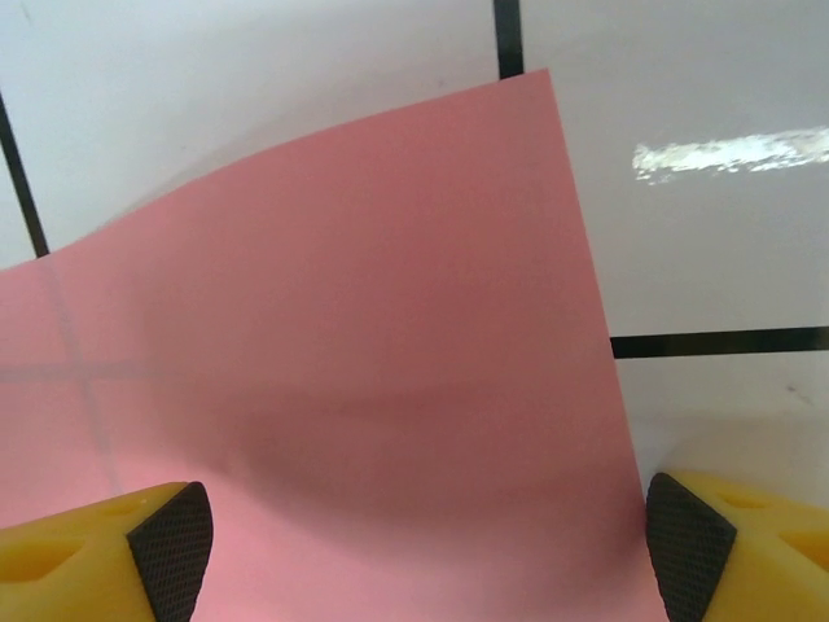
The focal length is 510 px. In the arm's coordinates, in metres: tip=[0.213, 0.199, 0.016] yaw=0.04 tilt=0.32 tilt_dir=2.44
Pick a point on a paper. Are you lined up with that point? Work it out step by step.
Paper: at (363, 324)
Where the gripper would land: (435, 479)
Offset right in the picture ≈ -0.013 m
Offset up in the picture ≈ 0.032 m
Picture right, in the arm's axes = (cos(yaw), sin(yaw)) = (cos(0.04), sin(0.04)) = (0.999, 0.040)
Picture up, in the arm's axes = (-sin(yaw), cos(yaw)) = (-0.040, 0.999)
Move = offset right × picture right + offset up × picture up = -0.013 × (0.999, 0.040) + 0.032 × (-0.040, 0.999) = (-0.014, 0.031) m
Target = tip + move = (0.213, 0.199) + (-0.014, 0.031) = (0.199, 0.230) m
Distance to move = √((-0.014)² + 0.031²) = 0.034 m
Lined up (within 0.02 m)? 0.034 ≥ 0.02, so no
